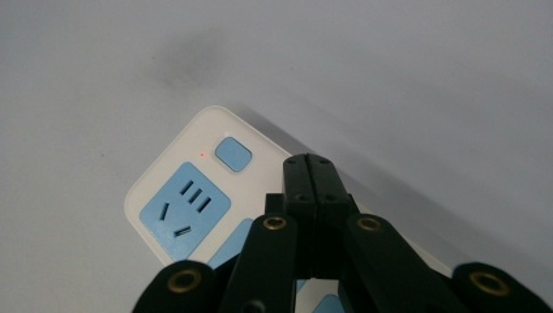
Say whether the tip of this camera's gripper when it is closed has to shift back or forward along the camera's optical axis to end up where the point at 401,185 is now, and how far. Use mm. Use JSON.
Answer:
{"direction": "forward", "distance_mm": 19}

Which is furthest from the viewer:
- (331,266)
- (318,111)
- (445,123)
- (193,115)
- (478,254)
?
(193,115)

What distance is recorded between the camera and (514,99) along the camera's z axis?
0.429ft

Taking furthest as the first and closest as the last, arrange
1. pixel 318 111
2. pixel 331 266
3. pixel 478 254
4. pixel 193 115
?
pixel 193 115
pixel 318 111
pixel 478 254
pixel 331 266

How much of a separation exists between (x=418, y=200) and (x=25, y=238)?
23.3 centimetres

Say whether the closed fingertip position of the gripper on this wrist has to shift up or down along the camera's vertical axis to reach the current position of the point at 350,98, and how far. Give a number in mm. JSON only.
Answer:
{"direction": "up", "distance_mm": 38}

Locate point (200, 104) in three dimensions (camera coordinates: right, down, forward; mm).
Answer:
(-48, -33, 180)

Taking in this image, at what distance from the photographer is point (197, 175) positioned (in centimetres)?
12.8

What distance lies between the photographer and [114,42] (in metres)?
0.23

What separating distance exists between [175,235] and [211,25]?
0.15 meters

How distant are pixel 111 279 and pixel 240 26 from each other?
0.574ft

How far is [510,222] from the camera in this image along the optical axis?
115 millimetres

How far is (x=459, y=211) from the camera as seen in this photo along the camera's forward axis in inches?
4.77

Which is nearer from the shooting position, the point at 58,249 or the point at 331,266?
the point at 331,266

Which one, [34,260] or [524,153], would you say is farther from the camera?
[34,260]

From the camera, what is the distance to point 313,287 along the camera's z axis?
3.12 inches

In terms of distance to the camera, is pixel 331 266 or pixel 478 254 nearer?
pixel 331 266

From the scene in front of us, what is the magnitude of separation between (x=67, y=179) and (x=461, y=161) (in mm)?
232

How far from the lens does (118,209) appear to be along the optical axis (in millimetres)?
169

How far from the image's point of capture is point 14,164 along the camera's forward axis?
207mm

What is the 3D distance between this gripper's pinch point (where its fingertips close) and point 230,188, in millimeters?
31

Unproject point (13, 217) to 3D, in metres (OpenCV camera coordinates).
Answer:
(-0.176, 0.041, 0.189)

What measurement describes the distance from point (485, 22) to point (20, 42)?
0.38 meters

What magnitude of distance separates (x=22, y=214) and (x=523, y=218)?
28.0cm

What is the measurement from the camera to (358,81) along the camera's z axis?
15.6 cm

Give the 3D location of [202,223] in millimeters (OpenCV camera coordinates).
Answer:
(-31, 28, 119)

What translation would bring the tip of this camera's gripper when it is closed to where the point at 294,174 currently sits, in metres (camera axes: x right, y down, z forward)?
(-0.003, -0.001, -0.023)
